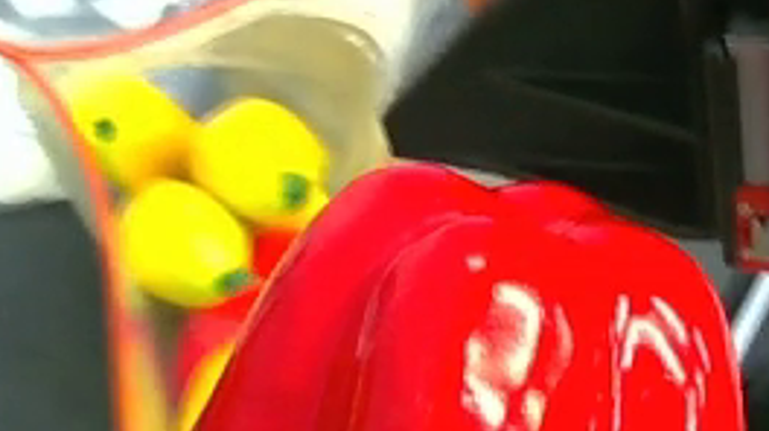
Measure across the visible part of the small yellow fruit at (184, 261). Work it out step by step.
True span ≈ 3.5 cm
Endpoints: (184, 184), (184, 307)
Apparent span = 307 − 184 = 123 px
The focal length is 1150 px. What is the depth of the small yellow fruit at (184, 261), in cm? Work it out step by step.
Distance from the camera = focal length × true span ÷ apparent span = 1150 × 3.5 ÷ 123 = 32.7 cm
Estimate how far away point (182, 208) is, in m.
0.328
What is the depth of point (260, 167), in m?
0.326
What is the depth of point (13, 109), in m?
0.449
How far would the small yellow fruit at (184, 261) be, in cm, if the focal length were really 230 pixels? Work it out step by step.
Distance from the camera = focal length × true span ÷ apparent span = 230 × 3.5 ÷ 123 = 6.5 cm
